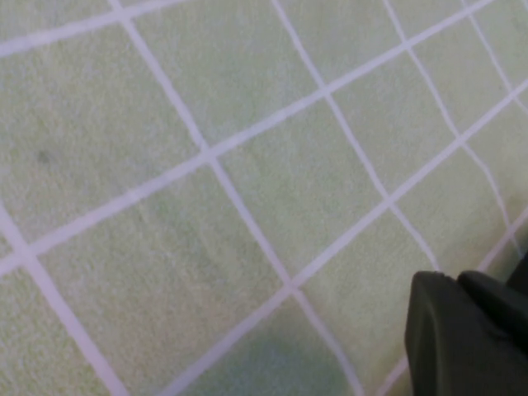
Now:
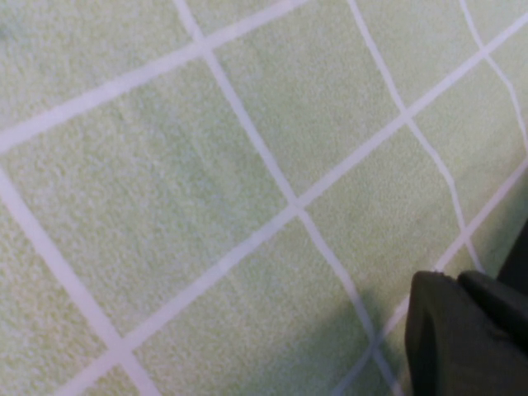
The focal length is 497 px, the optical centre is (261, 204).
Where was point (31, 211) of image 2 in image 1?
[66, 300]
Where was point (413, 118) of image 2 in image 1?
[396, 203]
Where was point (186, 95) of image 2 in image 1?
[195, 196]
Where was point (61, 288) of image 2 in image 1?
[88, 365]
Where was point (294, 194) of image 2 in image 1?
[289, 275]
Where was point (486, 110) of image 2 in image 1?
[464, 192]
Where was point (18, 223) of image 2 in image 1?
[55, 311]
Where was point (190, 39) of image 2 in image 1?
[198, 150]
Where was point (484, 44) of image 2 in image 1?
[460, 133]
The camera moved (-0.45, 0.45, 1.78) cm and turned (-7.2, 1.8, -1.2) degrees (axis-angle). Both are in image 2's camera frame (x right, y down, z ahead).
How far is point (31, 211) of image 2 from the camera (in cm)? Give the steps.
Same point in image 1: (66, 300)
Lens distortion: small
With the camera's turn undone = (66, 300) rotated by (7.2, -1.8, 1.2) degrees = (50, 233)
Parallax in y = 233 - 211 = 22 px
Pixels from centre = 233 - 204 = 29 px
Depth = (focal length * move down - pixels from centre * move ahead) / parallax = (497 * 0.45 - 29 * 1.78) / 22 = (223.65 - 51.62) / 22 = 172.03 / 22 = 7.8 cm
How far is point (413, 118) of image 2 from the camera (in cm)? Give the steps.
Same point in image 1: (396, 203)
Lens distortion: small
With the camera's turn undone = (396, 203) rotated by (7.2, -1.8, 1.2) degrees = (381, 143)
Parallax in x = 381 - 413 = -32 px
Pixels from centre = 381 - 261 = 120 px
Depth = (focal length * move right - pixels from centre * move ahead) / parallax = (497 * (-0.45) - 120 * 1.78) / (-32) = (-223.65 - 213.6) / (-32) = -437.25 / (-32) = 13.7 cm
